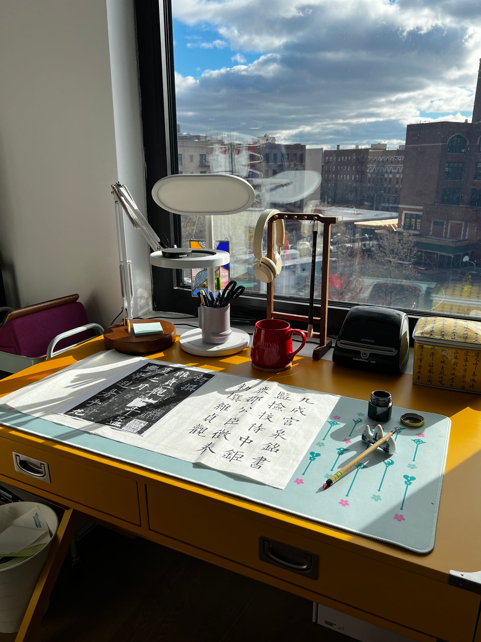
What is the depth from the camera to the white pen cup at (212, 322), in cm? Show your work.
Edge pixels: (214, 307), (214, 344)
True size across the view ≈ 10.1 cm
Size in pixels = 344 - 307 = 37 px
Focal length ≈ 480 px
Depth = focal length · true size / size in pixels = 480 · 10.1 / 37 = 131.0 cm
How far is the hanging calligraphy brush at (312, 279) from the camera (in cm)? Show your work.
Edge pixels: (313, 220), (311, 337)
True size across the view ≈ 32.5 cm
Size in pixels = √((313 - 311)² + (337 - 220)²) = 117 px
Depth = focal length · true size / size in pixels = 480 · 32.5 / 117 = 133.3 cm
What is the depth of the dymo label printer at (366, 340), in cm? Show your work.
Edge pixels: (335, 343), (409, 343)
True size across the view ≈ 18.2 cm
Size in pixels = 409 - 335 = 74 px
Depth = focal length · true size / size in pixels = 480 · 18.2 / 74 = 118.1 cm
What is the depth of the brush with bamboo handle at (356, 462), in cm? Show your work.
Edge pixels: (322, 488), (399, 427)
True size across the view ≈ 16.3 cm
Size in pixels = √((399 - 322)² + (488 - 427)²) = 98 px
Depth = focal length · true size / size in pixels = 480 · 16.3 / 98 = 79.8 cm
